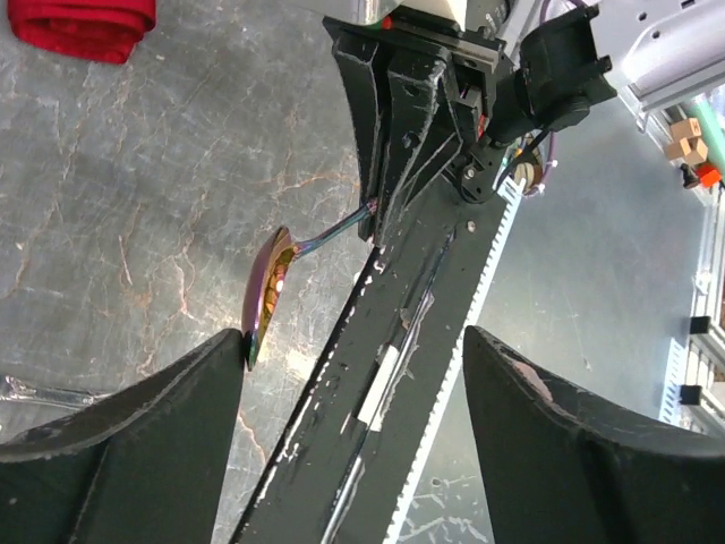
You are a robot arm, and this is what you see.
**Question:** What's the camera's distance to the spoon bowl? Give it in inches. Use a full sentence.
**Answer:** Relative to the camera, the spoon bowl sits at a depth of 7 inches.

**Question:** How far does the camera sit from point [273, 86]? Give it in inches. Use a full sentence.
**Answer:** The range from the camera to point [273, 86] is 16 inches.

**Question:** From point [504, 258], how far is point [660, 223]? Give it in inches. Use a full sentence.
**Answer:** Measured point to point, point [504, 258] and point [660, 223] are 14 inches apart.

